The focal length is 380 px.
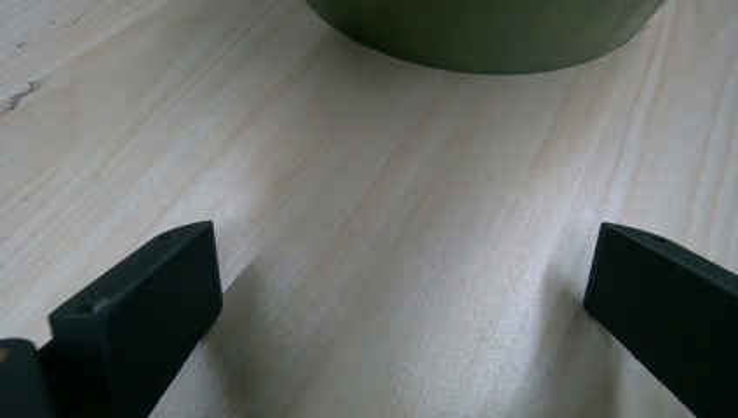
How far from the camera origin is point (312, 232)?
105 mm

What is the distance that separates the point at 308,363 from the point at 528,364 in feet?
0.172

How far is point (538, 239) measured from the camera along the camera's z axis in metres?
0.105

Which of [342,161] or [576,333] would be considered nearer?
[576,333]

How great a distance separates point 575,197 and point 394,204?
0.176 feet

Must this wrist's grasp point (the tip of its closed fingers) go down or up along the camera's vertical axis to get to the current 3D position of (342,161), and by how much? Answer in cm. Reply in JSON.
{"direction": "up", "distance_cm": 2.1}

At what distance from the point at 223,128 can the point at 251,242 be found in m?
0.043

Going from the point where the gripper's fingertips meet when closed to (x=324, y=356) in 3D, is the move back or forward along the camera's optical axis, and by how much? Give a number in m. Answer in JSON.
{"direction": "back", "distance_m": 0.022}

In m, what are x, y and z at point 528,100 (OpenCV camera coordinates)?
(0.055, -0.037, 0.128)

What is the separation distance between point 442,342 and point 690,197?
3.43 inches

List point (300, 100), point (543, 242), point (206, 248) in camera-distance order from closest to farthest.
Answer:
point (206, 248)
point (543, 242)
point (300, 100)

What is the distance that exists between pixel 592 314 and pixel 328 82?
0.106 meters

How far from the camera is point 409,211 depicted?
0.108 meters

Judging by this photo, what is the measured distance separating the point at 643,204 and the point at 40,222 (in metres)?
0.174

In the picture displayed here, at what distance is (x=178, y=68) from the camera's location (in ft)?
0.439

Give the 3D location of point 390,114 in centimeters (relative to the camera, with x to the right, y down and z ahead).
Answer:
(0.8, -3.1, 12.5)

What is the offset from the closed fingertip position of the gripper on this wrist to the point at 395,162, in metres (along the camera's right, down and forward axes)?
(-0.002, -0.021, 0.004)

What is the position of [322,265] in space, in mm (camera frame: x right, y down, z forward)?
(-12, 15, 101)

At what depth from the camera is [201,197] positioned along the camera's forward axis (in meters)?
0.110

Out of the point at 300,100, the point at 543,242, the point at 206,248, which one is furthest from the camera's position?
the point at 300,100

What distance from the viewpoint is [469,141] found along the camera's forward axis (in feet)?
0.393

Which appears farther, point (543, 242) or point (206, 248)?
point (543, 242)

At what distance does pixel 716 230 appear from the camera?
0.346ft

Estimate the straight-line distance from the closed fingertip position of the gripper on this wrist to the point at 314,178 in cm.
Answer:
3.1

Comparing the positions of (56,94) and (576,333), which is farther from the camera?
(56,94)

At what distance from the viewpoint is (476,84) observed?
5.17 inches

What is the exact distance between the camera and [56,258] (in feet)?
0.333
